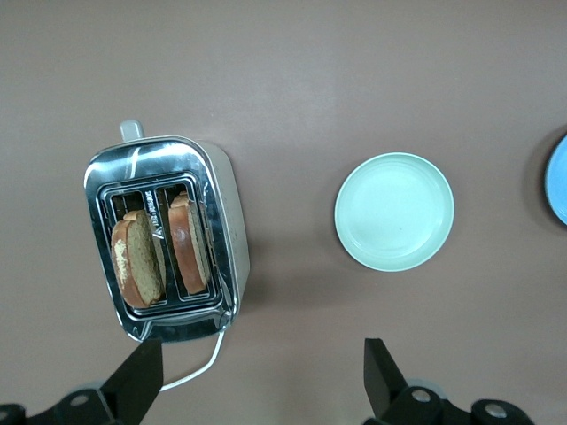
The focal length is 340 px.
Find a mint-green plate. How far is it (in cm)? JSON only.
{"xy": [394, 207], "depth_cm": 58.1}
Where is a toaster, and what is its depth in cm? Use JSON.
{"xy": [140, 173], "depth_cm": 38.4}
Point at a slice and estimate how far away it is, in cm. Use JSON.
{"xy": [135, 258], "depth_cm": 36.8}
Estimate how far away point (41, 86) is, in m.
0.541
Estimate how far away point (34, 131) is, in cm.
55.2
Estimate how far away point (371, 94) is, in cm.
55.4
